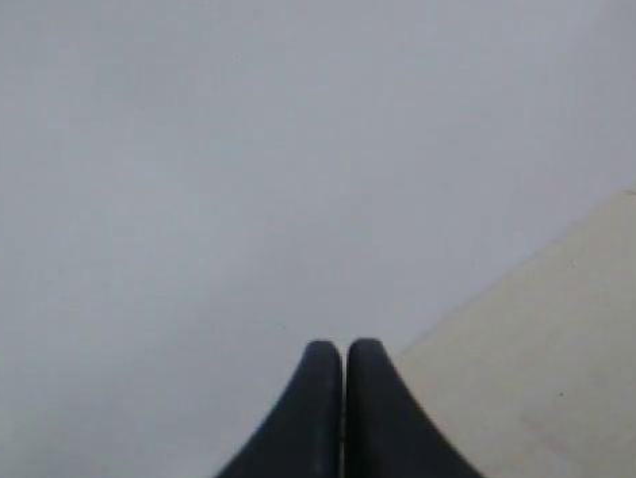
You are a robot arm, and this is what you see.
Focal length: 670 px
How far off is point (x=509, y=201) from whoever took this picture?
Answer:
27.2in
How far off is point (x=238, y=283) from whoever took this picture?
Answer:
26.5in
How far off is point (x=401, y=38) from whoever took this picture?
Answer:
24.8in
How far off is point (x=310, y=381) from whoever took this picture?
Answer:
4.0in
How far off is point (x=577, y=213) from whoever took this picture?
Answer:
27.8in
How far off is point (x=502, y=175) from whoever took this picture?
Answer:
26.9in
